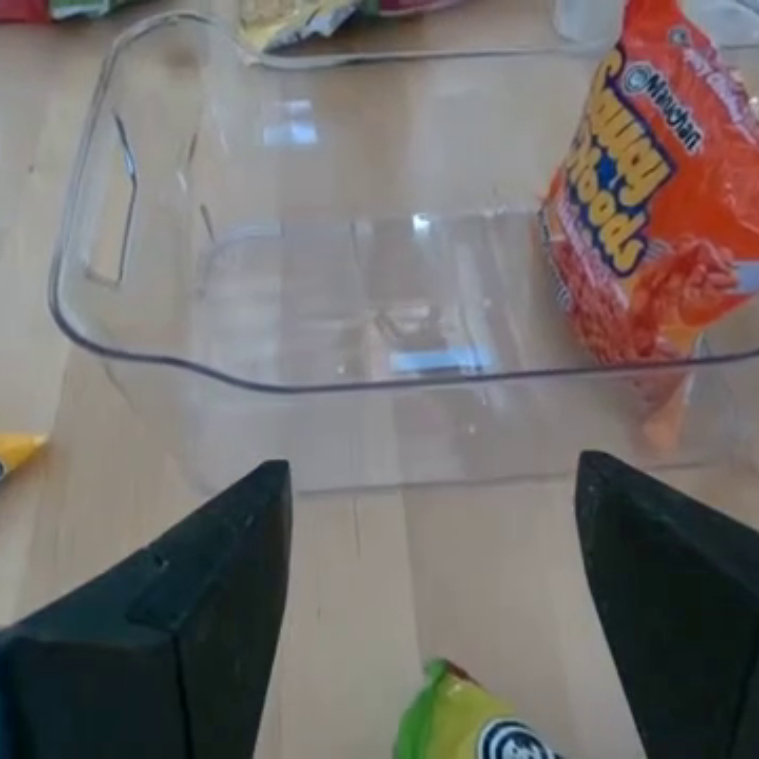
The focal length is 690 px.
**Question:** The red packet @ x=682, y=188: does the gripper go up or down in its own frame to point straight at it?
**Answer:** up

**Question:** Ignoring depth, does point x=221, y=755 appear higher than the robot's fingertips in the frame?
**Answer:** no

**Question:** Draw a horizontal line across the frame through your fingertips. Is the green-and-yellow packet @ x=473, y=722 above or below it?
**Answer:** below

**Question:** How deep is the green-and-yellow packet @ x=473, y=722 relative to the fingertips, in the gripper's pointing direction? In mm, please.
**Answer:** 28 millimeters

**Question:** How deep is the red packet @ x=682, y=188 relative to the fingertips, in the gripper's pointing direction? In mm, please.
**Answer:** 147 millimeters

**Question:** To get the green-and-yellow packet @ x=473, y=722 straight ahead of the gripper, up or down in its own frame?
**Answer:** down

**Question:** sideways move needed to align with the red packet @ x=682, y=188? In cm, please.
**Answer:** 9.8 centimeters right

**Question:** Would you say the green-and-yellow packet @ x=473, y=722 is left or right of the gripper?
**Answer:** right

